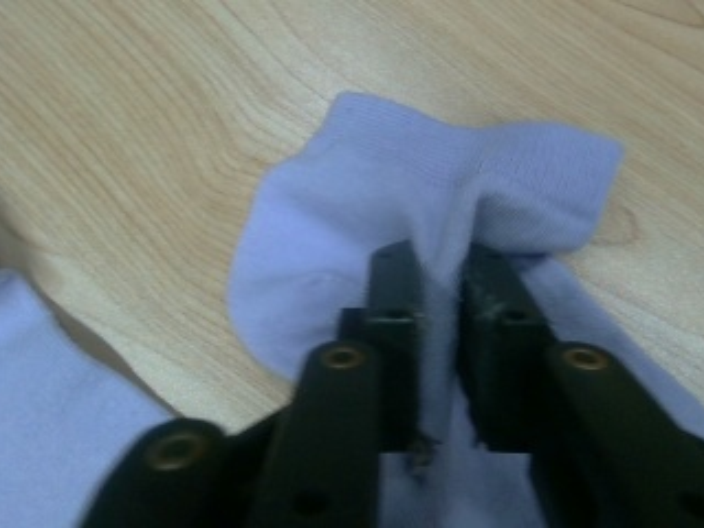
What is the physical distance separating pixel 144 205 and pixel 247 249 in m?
0.037

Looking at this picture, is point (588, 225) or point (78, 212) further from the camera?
point (78, 212)

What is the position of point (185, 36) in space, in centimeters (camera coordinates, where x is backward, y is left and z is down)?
(-13.3, 4.5, -6.2)

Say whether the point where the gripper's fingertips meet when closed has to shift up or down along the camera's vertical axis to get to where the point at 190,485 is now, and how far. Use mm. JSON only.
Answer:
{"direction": "down", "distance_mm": 18}

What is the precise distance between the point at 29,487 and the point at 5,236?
0.059 meters

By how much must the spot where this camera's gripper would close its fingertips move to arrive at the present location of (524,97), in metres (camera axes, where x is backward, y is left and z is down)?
(-0.011, -0.028, -0.050)

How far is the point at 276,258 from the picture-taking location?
9.8cm

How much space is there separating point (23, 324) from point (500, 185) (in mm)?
111

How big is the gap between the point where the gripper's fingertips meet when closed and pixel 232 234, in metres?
0.048

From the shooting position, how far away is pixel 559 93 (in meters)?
0.122

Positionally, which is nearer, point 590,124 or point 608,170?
point 608,170

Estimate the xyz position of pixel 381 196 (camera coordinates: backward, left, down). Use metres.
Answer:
(-0.099, -0.006, -0.014)

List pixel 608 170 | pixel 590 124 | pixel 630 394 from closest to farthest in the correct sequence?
pixel 630 394
pixel 608 170
pixel 590 124

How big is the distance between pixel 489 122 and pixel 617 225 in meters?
0.041

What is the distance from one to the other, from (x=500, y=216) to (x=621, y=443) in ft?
0.171

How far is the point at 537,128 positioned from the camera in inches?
3.76

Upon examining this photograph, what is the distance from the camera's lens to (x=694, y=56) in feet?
0.399

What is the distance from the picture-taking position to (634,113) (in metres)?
0.119

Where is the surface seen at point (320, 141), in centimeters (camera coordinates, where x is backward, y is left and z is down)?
(-10.5, 0.7, -2.7)

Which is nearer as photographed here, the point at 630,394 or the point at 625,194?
the point at 630,394

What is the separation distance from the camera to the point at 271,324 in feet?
0.314

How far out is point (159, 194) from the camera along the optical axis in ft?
0.404

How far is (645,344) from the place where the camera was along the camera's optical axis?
10.6 cm

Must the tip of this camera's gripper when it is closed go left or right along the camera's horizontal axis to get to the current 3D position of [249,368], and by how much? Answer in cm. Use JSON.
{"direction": "left", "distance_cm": 3.9}

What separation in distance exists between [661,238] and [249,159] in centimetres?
10.4

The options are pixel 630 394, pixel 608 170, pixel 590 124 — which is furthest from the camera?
pixel 590 124

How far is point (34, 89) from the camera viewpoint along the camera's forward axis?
0.132 m
